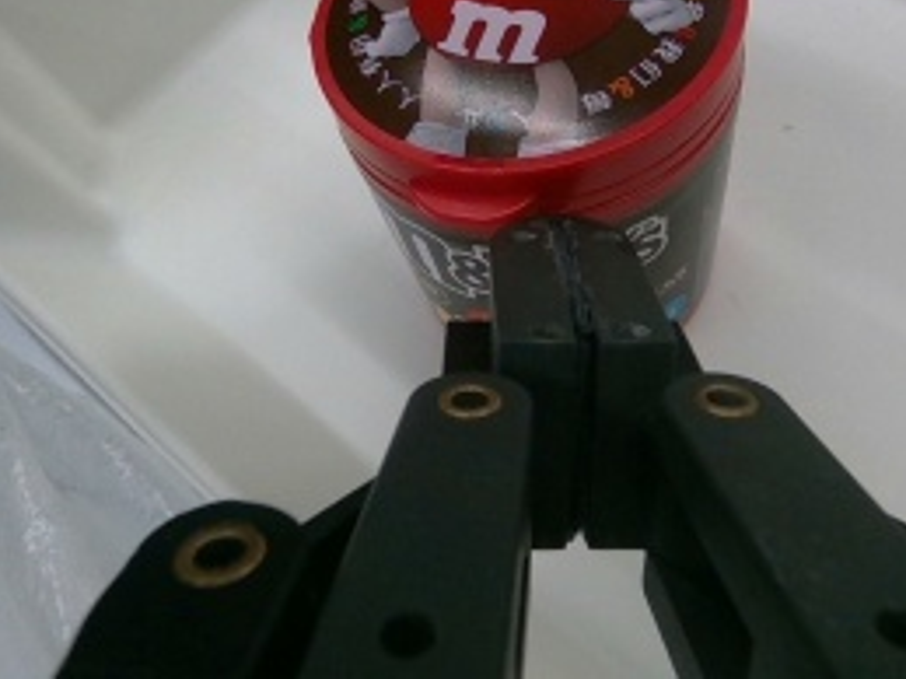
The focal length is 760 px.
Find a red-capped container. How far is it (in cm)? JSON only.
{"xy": [533, 12], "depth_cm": 9.7}
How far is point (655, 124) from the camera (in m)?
0.088
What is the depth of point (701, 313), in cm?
16.4
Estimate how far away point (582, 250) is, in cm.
8.9
